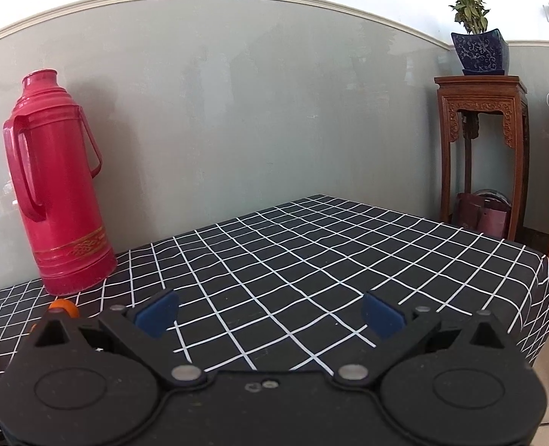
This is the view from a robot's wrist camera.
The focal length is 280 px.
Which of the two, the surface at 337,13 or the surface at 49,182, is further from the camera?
The surface at 337,13.

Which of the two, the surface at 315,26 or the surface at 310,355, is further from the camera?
The surface at 315,26.

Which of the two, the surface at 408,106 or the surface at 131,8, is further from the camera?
The surface at 408,106.

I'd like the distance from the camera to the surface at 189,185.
559 mm.

